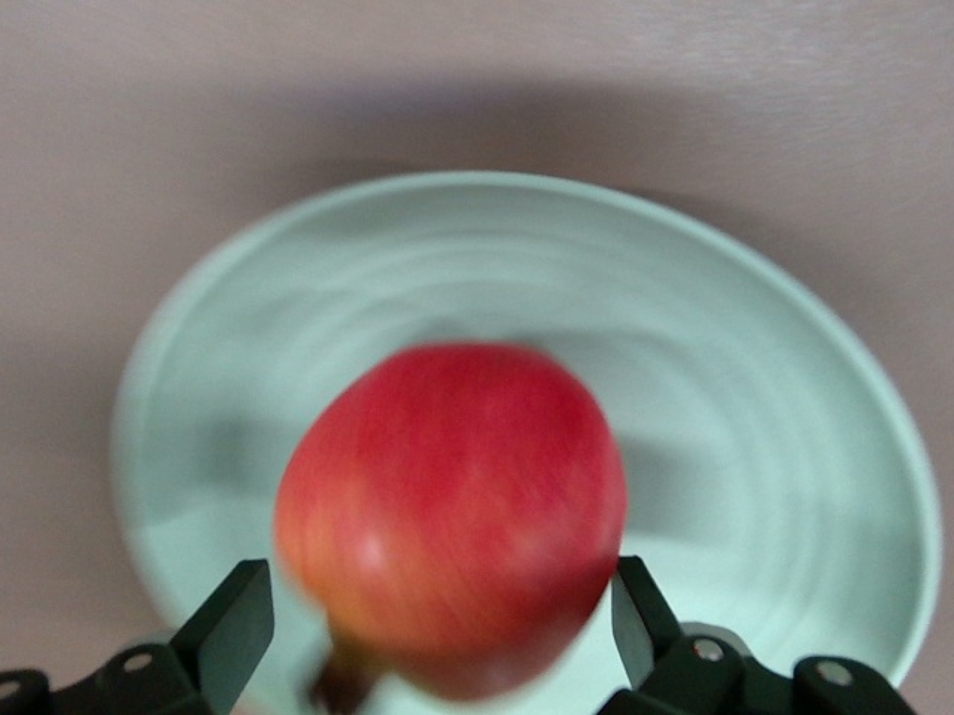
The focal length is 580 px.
How far do I need to slide sideways to line up with the pomegranate at 455,514 (centimetres)? -> Right by 0.5 centimetres.
